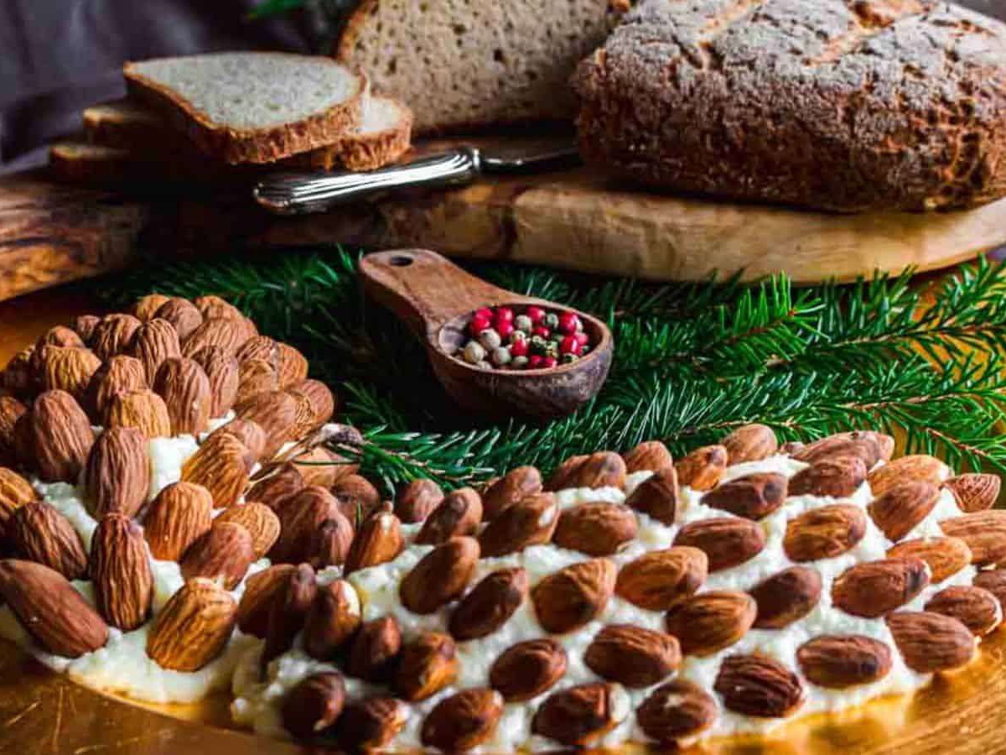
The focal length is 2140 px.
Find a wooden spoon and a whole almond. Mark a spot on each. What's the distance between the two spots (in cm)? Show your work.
Wooden spoon: at (447, 324), depth ≈ 59.7 cm
Whole almond: at (121, 573), depth ≈ 48.0 cm
Gap in the image plane ≈ 9.0 cm
Depth gap = 59.7 − 48.0 = 11.7 cm
Distance = √(gap in the image plane² + depth gap²) = √(9.0² + 11.7²) = 14.8 cm
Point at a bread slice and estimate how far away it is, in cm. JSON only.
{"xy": [251, 101], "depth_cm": 68.2}
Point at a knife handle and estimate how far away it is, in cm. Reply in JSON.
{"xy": [362, 184], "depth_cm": 66.3}
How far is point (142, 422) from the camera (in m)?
0.510
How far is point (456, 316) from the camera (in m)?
0.601
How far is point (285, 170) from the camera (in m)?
0.678
